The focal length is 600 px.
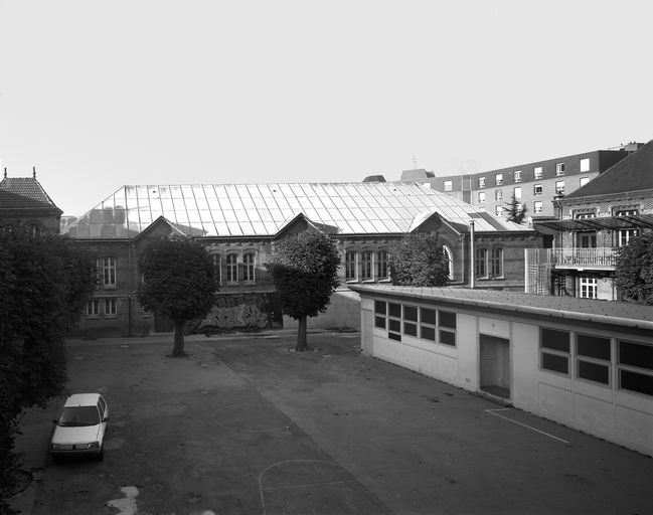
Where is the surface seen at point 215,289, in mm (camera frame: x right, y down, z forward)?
(-6987, 2001, 37969)

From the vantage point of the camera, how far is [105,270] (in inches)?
1874

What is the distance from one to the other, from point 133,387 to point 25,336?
12.4m

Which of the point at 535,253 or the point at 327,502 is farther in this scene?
the point at 535,253

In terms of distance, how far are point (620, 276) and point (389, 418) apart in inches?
656

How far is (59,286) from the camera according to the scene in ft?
59.7

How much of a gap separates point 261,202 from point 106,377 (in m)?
26.9

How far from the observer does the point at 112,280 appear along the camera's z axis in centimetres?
4762

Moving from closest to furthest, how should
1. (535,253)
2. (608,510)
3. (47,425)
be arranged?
1. (608,510)
2. (47,425)
3. (535,253)

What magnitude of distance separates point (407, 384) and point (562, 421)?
865cm

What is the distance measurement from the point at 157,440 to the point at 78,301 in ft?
47.8

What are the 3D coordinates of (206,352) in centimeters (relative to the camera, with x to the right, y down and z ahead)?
(-788, 625, 3956)

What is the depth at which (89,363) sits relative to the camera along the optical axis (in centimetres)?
3538

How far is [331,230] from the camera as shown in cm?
5225

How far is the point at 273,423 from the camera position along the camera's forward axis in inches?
872

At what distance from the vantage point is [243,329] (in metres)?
49.3

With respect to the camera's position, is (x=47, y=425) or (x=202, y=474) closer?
(x=202, y=474)

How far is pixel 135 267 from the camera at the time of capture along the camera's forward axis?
47.8 metres

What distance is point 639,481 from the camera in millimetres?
16328

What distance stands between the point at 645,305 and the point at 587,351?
6.47m

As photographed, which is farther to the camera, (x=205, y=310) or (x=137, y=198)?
(x=137, y=198)

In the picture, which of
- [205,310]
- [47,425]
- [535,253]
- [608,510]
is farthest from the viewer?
[535,253]

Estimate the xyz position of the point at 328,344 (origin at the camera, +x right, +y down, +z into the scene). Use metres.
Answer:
(0.14, 6.14, 42.41)
